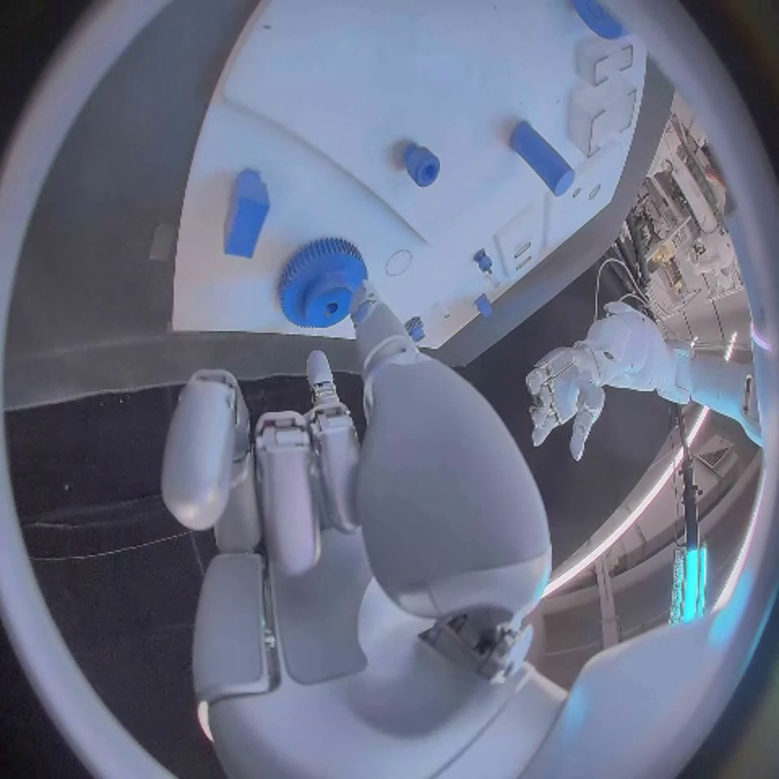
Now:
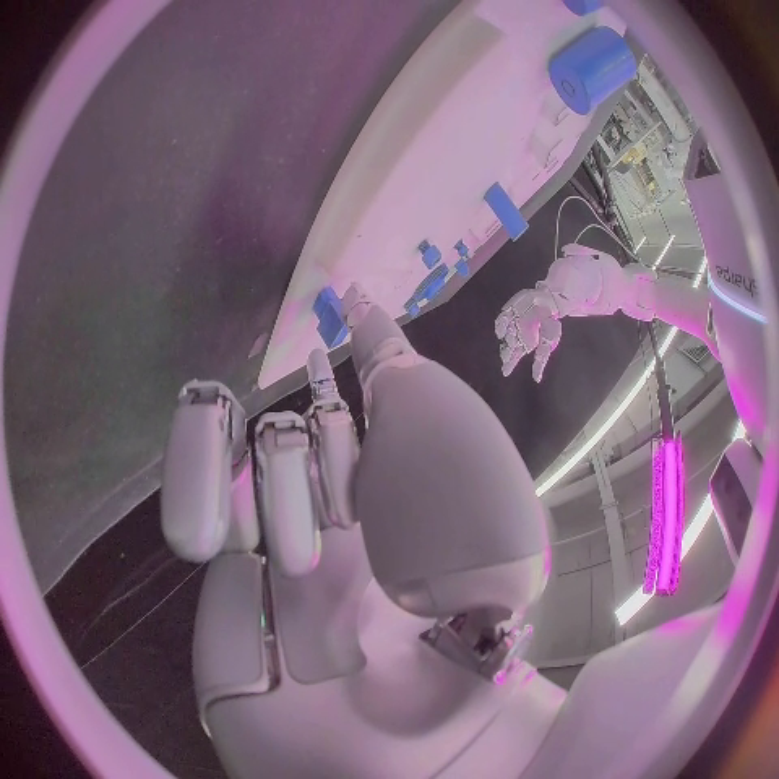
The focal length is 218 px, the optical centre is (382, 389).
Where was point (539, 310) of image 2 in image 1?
[578, 373]
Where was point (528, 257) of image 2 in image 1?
[556, 337]
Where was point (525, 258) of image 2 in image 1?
[552, 338]
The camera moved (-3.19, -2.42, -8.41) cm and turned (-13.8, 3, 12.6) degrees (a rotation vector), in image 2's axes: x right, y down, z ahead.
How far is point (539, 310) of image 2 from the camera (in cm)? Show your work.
Match in image 1: (578, 373)
Lens distortion: too large to triangulate
Depth by eye ~ 30.8 cm
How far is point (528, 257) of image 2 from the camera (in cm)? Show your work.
Match in image 1: (556, 337)
Lens distortion: too large to triangulate
Depth by eye ~ 74.9 cm
